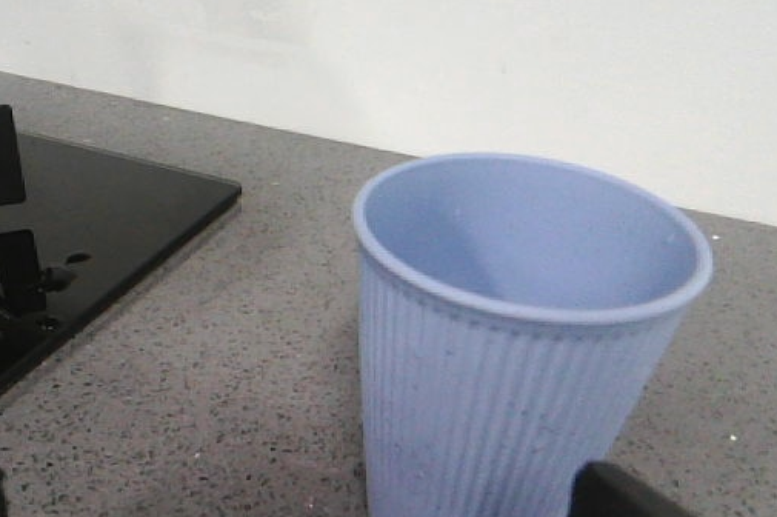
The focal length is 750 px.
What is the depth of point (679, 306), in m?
0.153
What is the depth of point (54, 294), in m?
0.326
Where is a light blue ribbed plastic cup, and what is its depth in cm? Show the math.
Position in the image: (530, 285)
Edges: (369, 514), (576, 166)
Size in the image = sqrt((576 - 369)**2 + (514 - 166)**2) = 405 px
Real size ~ 11.7 cm
Distance = focal length * real size / size in the image = 750 * 11.7 / 405 = 21.7 cm
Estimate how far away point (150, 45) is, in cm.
51.8
